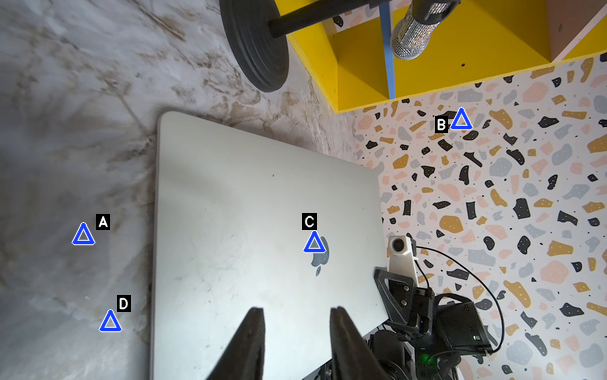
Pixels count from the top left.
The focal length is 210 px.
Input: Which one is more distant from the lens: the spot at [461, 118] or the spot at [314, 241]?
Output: spot at [461, 118]
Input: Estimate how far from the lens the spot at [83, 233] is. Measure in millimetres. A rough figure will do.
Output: 108
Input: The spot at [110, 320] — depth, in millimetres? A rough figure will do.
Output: 114
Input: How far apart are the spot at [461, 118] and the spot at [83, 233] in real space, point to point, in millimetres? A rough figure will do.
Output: 921
